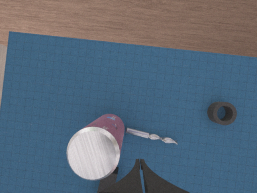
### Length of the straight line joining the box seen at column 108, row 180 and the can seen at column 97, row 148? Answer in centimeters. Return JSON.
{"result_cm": 14.3}

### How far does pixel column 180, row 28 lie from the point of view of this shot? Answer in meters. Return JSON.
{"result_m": 1.091}

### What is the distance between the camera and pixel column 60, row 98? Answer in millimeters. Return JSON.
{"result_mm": 267}

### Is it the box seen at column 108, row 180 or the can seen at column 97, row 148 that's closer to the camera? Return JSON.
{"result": "can"}

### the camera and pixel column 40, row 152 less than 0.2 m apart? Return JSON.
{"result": false}

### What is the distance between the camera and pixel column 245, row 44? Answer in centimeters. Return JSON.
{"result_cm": 108.0}

